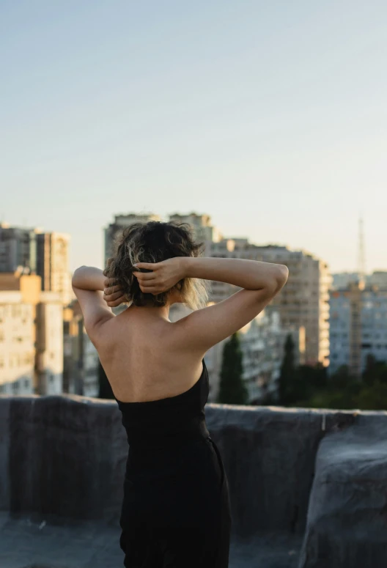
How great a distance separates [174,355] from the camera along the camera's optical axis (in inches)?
74.6

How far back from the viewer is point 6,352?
4150 centimetres

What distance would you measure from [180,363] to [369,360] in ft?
247

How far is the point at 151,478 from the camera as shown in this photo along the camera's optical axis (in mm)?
1904

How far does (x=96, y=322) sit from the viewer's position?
213 centimetres

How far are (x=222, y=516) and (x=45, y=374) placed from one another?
144 ft

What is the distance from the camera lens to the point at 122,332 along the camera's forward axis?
1974 mm

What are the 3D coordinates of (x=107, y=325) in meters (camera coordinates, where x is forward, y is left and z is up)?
(2.03, 0.22, -0.11)

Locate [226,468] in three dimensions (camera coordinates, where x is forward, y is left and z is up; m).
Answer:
(3.47, -0.15, -0.82)

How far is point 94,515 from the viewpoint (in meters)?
3.63

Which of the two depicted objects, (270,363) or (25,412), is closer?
(25,412)

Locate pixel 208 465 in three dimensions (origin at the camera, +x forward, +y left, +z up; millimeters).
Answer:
(1900, -37, -444)

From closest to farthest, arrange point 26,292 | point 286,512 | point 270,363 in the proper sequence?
point 286,512 → point 26,292 → point 270,363

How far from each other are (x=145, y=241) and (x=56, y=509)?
7.11ft

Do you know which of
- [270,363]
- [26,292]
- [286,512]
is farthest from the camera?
[270,363]

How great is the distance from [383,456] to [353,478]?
0.57ft

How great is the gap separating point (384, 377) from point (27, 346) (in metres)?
28.4

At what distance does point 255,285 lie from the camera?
191 centimetres

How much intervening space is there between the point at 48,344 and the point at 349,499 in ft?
141

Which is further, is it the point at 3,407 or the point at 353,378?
the point at 353,378

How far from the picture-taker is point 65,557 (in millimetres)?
3359

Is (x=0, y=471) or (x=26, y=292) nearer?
(x=0, y=471)

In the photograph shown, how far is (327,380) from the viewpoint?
217ft
